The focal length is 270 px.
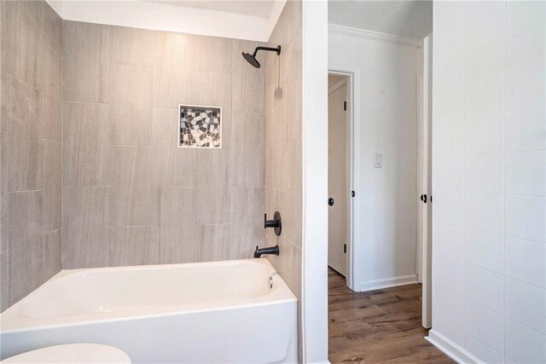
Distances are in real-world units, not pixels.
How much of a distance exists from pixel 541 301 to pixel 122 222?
7.88 feet

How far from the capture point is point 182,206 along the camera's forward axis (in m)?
2.02

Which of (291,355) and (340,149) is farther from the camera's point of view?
(340,149)

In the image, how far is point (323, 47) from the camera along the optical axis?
140 centimetres

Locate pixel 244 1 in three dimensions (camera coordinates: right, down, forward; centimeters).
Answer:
(-21, -130, 193)

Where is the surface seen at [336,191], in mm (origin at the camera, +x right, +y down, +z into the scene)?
(716, 106, 3018)

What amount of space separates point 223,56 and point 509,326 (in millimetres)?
2405

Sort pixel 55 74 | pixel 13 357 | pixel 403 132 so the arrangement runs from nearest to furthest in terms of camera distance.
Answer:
pixel 13 357 → pixel 55 74 → pixel 403 132

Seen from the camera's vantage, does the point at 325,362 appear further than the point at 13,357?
Yes

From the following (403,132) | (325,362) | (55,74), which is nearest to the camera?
(325,362)

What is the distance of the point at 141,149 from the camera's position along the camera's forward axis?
76.4 inches

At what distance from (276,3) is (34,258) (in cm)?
221

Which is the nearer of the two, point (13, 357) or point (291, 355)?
point (13, 357)

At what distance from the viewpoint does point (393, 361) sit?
5.19ft

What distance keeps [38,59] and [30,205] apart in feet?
2.76

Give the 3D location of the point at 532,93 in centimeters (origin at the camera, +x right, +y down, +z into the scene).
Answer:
(118, -40, 121)

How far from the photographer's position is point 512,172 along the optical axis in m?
1.29

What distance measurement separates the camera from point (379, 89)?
8.57 feet

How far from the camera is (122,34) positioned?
1.90 metres

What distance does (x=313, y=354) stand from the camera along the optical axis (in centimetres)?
143

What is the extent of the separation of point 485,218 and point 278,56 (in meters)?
1.58

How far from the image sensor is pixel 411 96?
8.91 feet

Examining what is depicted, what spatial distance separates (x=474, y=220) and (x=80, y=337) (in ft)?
6.75
